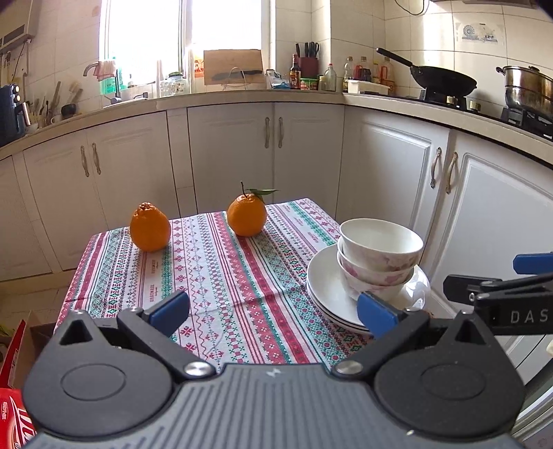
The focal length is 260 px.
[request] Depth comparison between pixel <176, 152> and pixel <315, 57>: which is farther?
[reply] pixel <315, 57>
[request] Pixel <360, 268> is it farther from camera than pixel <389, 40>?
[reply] nope
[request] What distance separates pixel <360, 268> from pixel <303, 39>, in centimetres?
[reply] 167.2
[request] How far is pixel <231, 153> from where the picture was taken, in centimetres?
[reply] 109.7
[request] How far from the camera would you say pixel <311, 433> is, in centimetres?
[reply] 3.6
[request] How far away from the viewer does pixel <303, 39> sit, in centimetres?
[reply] 132.9
